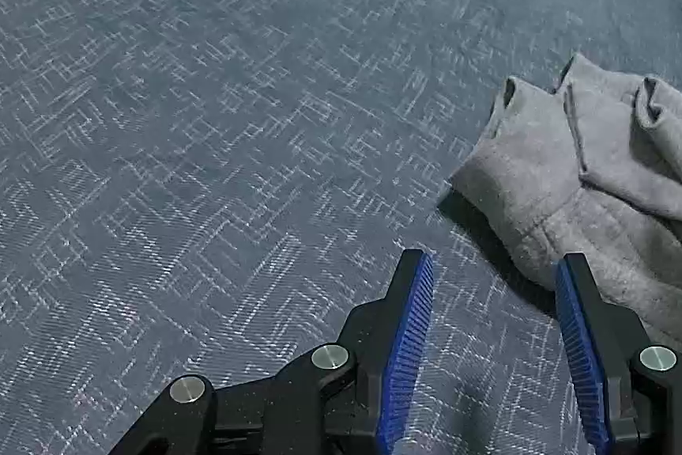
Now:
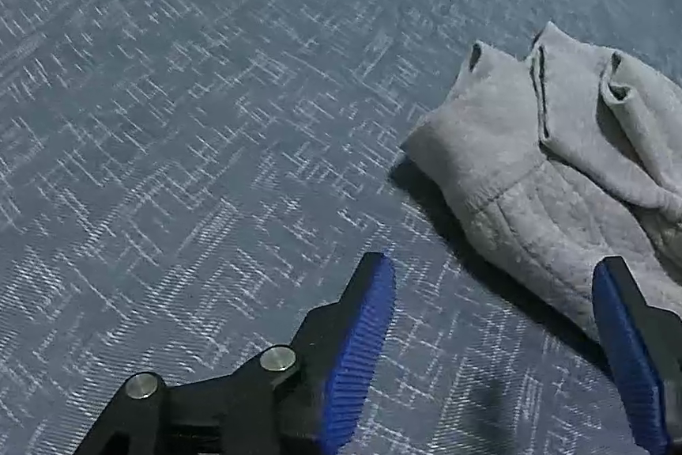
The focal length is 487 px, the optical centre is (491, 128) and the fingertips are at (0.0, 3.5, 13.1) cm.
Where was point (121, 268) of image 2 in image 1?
[195, 300]
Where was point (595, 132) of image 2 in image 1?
[628, 159]
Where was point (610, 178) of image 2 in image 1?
[644, 198]
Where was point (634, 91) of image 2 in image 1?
[666, 113]
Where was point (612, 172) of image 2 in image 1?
[647, 193]
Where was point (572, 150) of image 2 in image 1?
[607, 179]
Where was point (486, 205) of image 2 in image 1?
[532, 230]
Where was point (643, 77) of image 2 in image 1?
[674, 100]
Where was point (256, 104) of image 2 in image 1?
[309, 142]
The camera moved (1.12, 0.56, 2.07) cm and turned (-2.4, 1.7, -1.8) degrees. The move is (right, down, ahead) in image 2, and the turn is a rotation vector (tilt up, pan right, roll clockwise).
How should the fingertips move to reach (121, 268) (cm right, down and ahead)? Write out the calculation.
Same point in image 1: (195, 300)
Lens distortion: too large to triangulate
Estimated depth ≈ 12.5 cm
Right of the camera ≈ -12.7 cm
Down from the camera ≈ 4.8 cm
Offset = (right, down, depth) - fingertips = (-12.7, 4.8, 12.5) - (0.0, 3.5, 13.1) = (-12.7, 1.3, -0.6) cm
Between the fingers? no
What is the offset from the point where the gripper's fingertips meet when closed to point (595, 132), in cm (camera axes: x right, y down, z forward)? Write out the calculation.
Same point in image 1: (628, 159)
Lens distortion: too large to triangulate
Estimated depth ≈ 23.0 cm
Right of the camera = (x - centre x) × depth / focal length = (595 - 491) × 23.0 / 487 = 4.9 cm
Down from the camera = (y - centre y) × depth / focal length = (132 - 128) × 23.0 / 487 = 0.2 cm
Offset = (right, down, depth) - fingertips = (4.9, 0.2, 23.0) - (0.0, 3.5, 13.1) = (4.9, -3.3, 9.9) cm
Between the fingers? no
